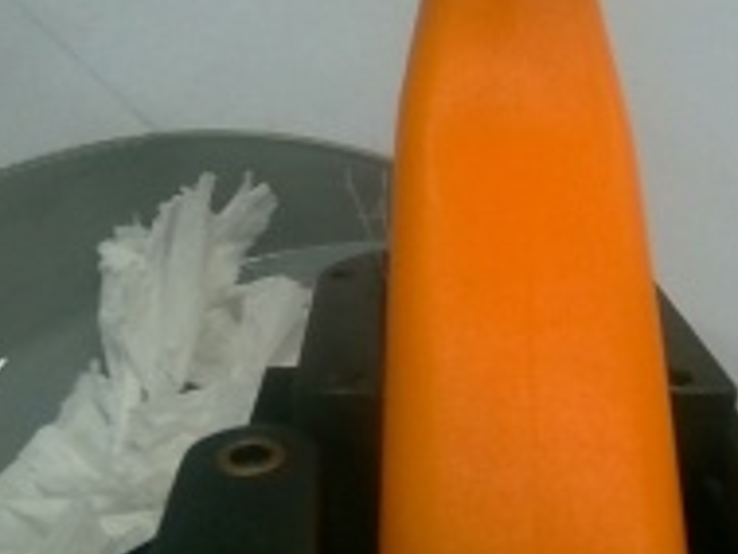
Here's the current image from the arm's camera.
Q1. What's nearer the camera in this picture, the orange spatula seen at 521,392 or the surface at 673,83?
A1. orange spatula seen at 521,392

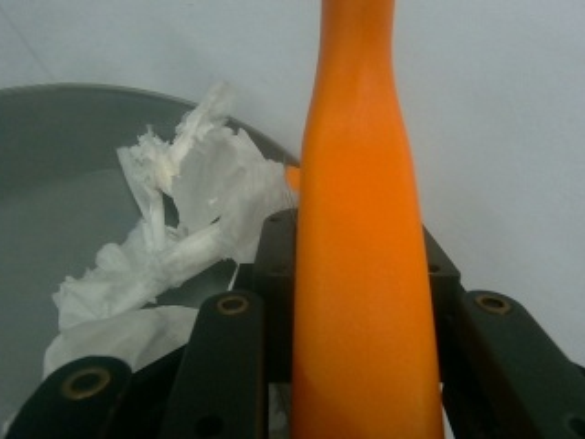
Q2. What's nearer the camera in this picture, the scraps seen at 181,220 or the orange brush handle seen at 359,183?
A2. orange brush handle

